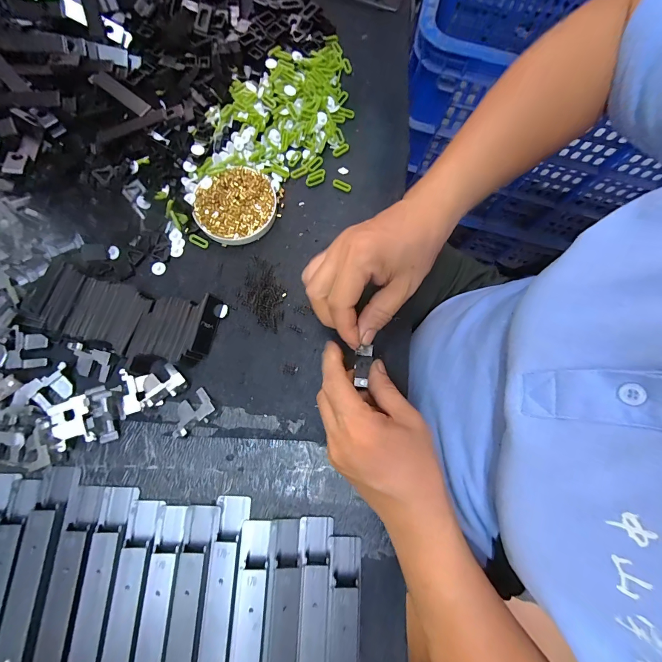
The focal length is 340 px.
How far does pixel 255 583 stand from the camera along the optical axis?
235 millimetres

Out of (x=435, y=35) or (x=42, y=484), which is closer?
(x=42, y=484)

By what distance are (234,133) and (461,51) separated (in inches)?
9.67

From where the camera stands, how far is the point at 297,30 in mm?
368

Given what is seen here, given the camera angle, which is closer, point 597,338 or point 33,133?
point 597,338

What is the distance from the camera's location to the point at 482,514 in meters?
0.28

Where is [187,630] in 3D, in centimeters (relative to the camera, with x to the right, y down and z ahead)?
(-9.6, 20.0, 22.7)

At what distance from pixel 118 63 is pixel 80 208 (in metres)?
0.17

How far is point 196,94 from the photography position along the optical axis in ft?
1.10

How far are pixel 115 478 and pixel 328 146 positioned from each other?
1.157ft

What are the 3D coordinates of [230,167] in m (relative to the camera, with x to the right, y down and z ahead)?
(-0.095, -0.156, 0.323)

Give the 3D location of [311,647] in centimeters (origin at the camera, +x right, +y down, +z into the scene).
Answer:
(-1.3, 21.2, 22.7)

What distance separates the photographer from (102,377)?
0.904ft

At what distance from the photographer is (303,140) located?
339 mm

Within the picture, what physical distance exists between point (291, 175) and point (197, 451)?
26.7cm

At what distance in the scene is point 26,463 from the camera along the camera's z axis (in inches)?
10.49

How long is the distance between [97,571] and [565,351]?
0.34 m

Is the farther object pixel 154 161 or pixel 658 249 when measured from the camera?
pixel 154 161

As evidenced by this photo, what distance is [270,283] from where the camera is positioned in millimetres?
304

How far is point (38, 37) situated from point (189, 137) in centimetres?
16.8

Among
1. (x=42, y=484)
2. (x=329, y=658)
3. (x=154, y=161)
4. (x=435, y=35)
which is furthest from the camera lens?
(x=435, y=35)

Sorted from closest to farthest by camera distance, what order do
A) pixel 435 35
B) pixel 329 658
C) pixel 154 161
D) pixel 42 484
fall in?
pixel 329 658
pixel 42 484
pixel 154 161
pixel 435 35

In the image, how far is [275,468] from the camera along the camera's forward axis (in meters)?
0.27
